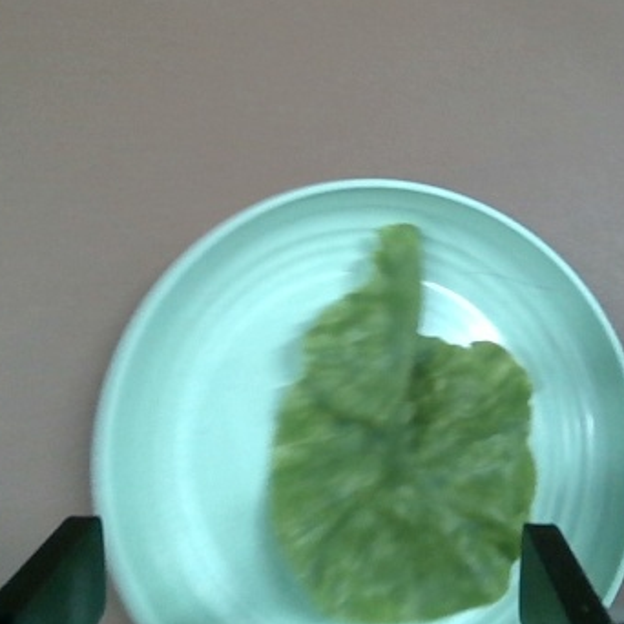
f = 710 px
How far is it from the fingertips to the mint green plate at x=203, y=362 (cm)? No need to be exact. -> 11 cm
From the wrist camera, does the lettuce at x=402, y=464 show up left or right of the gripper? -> right
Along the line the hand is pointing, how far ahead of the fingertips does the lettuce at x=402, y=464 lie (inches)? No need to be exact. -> 4 in
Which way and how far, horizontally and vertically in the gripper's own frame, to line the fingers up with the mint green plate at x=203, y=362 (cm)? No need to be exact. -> 5 cm to the left; 3 cm up
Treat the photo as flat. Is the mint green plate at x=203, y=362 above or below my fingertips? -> above
